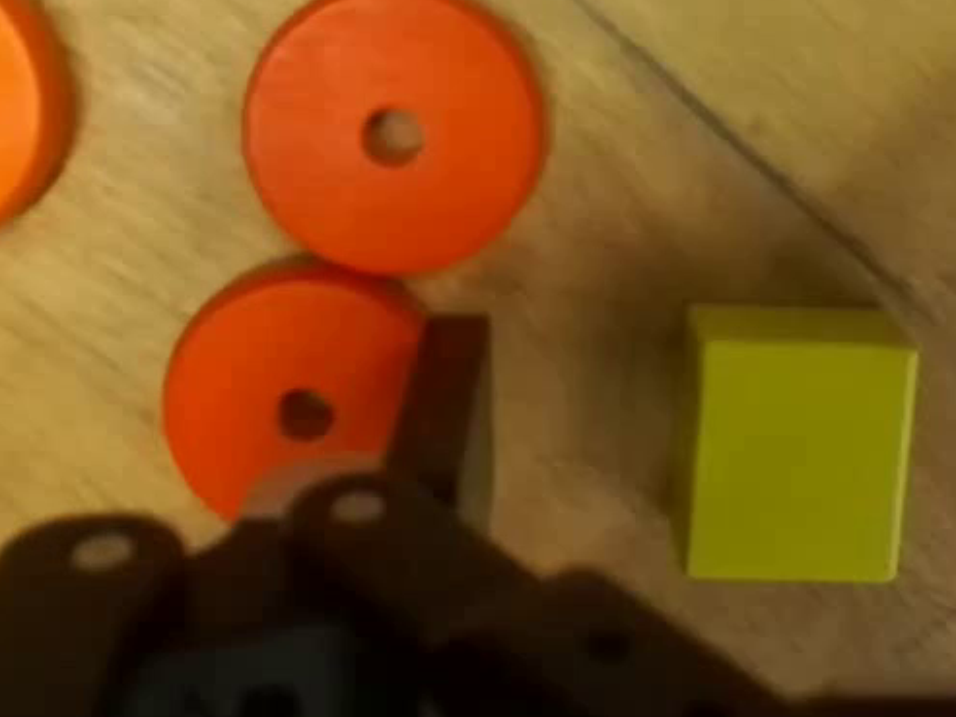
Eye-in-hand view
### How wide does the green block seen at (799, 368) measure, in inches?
1.1

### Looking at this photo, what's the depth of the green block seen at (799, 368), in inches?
6.9

